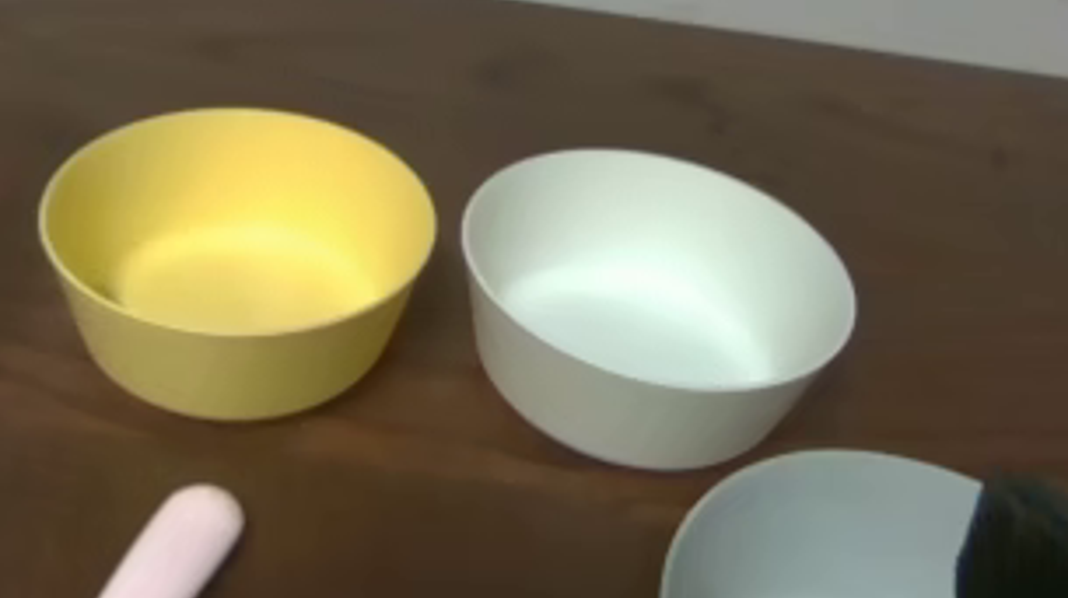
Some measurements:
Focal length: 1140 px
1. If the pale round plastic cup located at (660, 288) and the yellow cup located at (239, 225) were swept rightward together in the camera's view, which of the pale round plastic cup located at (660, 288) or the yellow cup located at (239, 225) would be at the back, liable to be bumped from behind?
the yellow cup
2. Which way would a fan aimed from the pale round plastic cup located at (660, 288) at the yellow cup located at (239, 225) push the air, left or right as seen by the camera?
left
